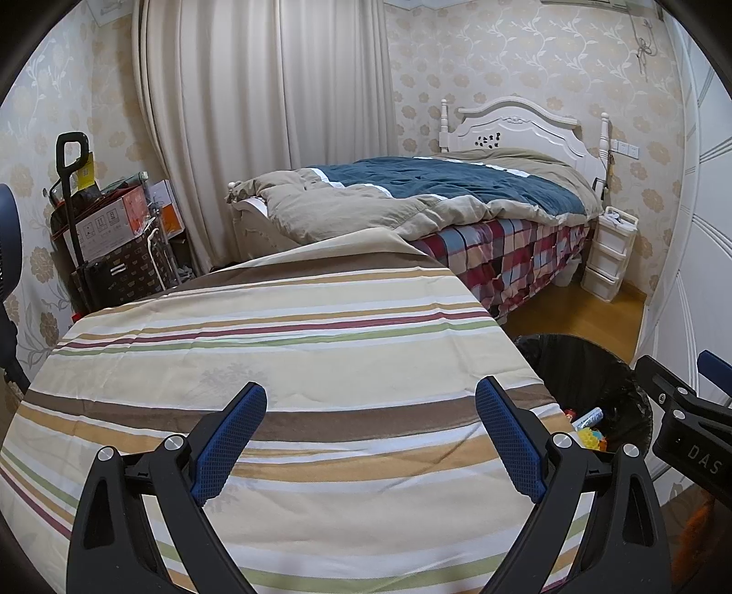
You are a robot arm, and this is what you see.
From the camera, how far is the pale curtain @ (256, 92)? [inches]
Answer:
Roughly 55.9 inches.
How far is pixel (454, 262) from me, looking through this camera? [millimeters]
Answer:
Its depth is about 638 millimeters.
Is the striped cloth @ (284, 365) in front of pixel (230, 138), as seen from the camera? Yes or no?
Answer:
Yes.
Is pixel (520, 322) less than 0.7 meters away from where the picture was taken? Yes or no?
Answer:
No.
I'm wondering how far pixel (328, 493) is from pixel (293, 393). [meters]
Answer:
~0.102 meters
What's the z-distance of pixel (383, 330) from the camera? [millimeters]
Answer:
311 millimeters from the camera.
